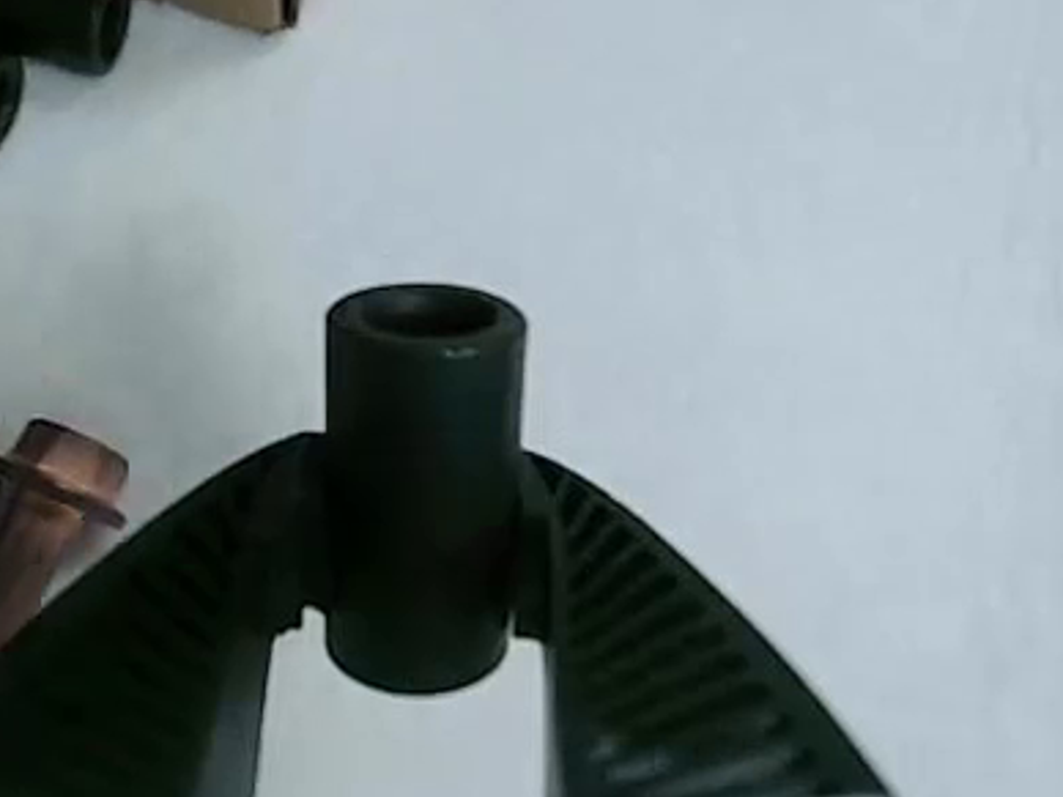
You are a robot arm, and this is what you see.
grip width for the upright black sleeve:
2.1 cm
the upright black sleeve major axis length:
4.4 cm
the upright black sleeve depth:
12.5 cm
